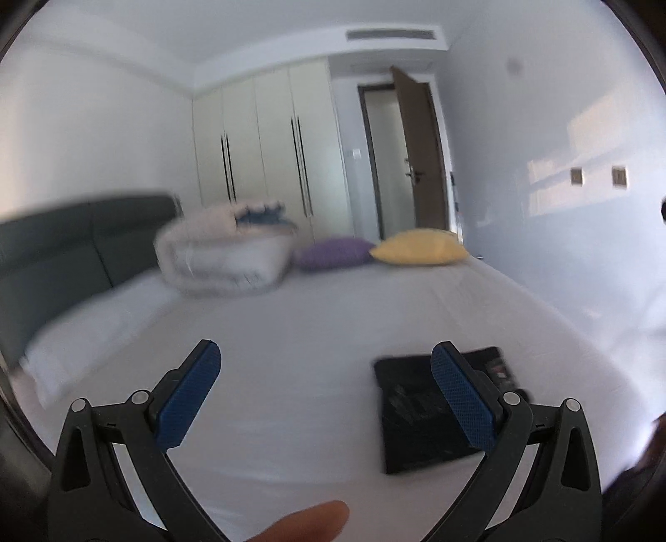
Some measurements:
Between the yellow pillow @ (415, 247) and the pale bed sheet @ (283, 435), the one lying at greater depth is the yellow pillow.
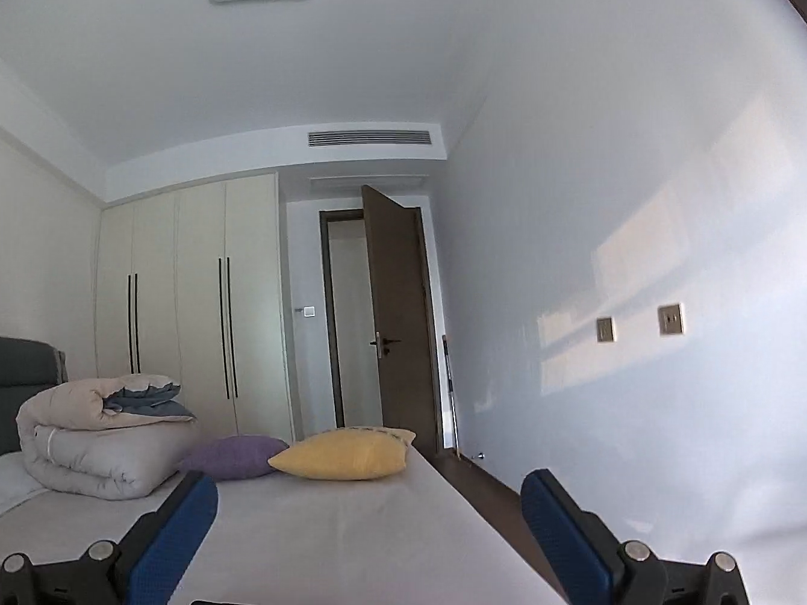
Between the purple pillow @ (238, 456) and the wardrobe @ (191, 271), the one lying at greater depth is the wardrobe.
